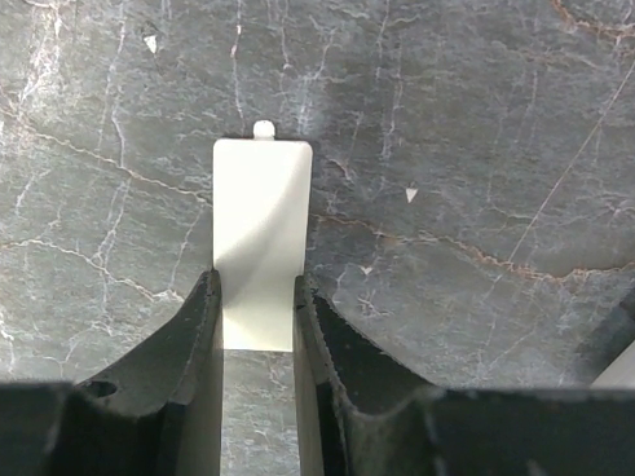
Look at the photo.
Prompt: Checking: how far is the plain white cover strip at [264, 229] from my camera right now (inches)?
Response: roughly 5.6 inches

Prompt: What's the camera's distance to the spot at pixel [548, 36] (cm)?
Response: roughly 12.8 centimeters

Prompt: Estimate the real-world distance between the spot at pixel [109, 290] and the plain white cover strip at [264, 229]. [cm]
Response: roughly 4.8 centimeters

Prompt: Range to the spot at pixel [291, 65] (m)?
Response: roughly 0.127 meters

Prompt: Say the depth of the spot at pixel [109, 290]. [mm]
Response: roughly 152 millimeters

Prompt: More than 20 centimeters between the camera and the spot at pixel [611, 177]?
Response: no

